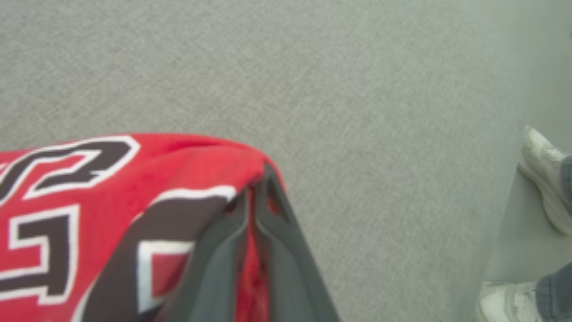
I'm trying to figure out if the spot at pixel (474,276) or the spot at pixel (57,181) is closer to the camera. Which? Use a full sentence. Comparing how far the spot at pixel (474,276) and the spot at pixel (57,181) are from the camera, the nearer is the spot at pixel (57,181).
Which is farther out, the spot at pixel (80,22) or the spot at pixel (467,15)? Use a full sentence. Between the spot at pixel (80,22) and the spot at pixel (467,15), the one lying at greater depth is the spot at pixel (467,15).
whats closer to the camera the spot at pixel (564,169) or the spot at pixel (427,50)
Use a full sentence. Between the spot at pixel (564,169) and the spot at pixel (427,50), the lens is nearest to the spot at pixel (427,50).
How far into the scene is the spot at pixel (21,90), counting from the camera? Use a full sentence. The camera is separated from the spot at pixel (21,90) by 0.160 m.
